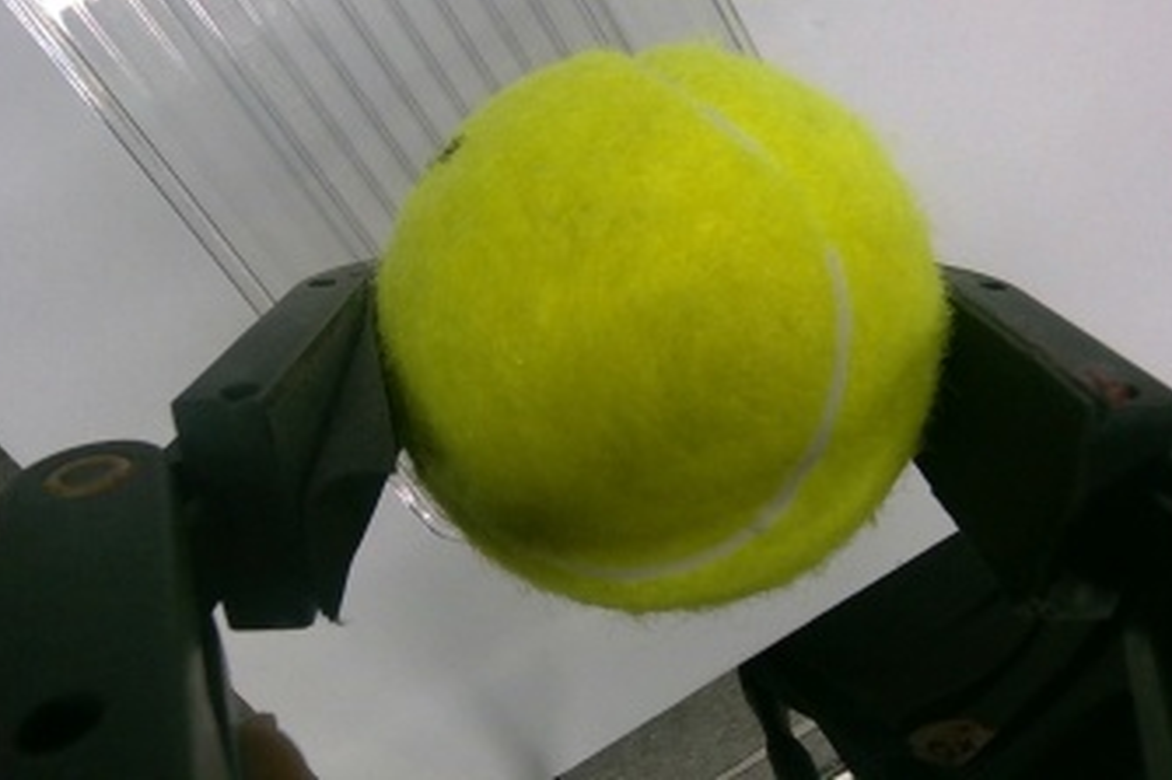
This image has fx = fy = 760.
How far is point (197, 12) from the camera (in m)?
0.183
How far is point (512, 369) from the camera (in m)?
0.062
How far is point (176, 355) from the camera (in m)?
0.203
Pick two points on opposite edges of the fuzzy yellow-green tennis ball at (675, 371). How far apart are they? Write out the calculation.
Real size ≈ 5.4 cm
Edge pixels: (607, 53), (724, 600)
Size in the image = √((724 - 607)² + (600 - 53)²) = 559 px
